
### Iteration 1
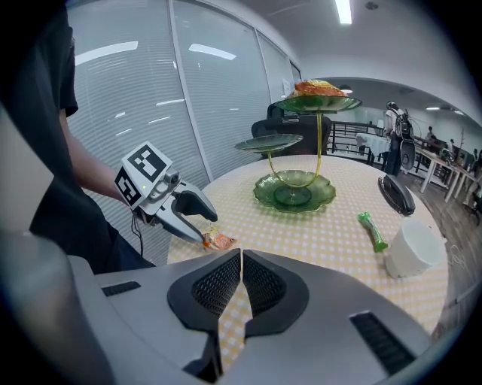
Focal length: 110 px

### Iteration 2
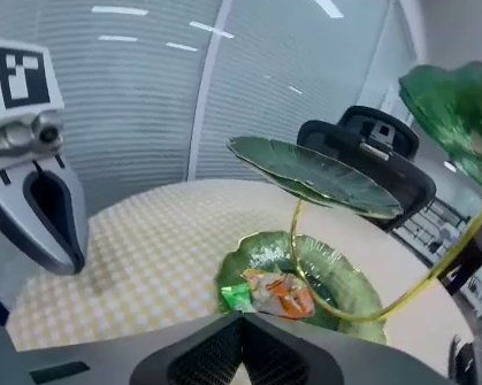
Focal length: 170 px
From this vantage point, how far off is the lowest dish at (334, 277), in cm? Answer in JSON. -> {"answer_cm": 24.9}
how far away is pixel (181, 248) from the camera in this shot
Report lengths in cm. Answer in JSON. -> {"answer_cm": 27.7}
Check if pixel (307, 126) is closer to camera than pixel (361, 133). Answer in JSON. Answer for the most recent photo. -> {"answer": false}
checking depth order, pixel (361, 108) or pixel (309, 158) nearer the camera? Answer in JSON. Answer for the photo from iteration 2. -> {"answer": "pixel (309, 158)"}
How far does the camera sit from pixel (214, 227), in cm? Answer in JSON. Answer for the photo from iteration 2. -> {"answer_cm": 34.9}
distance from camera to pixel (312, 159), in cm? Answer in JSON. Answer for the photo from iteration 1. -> {"answer_cm": 64.4}
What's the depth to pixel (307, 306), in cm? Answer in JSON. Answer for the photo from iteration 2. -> {"answer_cm": 15.9}
